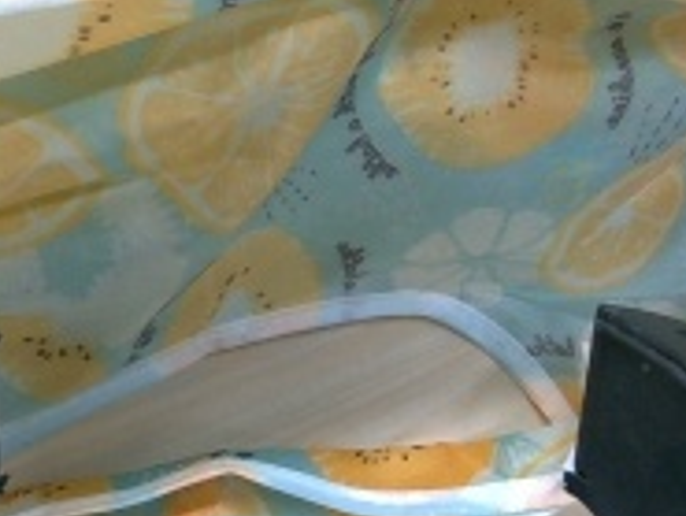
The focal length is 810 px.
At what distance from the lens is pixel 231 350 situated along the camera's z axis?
205 mm

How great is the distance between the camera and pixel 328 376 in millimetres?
206

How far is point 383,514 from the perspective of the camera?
0.18 m

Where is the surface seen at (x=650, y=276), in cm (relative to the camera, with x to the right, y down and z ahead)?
(7.4, 0.5, 21.0)

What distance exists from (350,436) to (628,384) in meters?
0.11

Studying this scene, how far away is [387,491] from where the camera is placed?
18.1cm

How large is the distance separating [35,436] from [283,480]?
57 mm

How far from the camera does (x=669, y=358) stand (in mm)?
89

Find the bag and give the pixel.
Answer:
(183, 87)

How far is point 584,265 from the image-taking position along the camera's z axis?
0.659 feet

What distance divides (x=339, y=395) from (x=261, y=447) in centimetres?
2.5

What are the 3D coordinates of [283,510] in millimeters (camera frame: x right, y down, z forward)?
(-14, 56, 177)

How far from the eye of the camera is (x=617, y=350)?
0.10 metres

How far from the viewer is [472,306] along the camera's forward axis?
20.1 cm
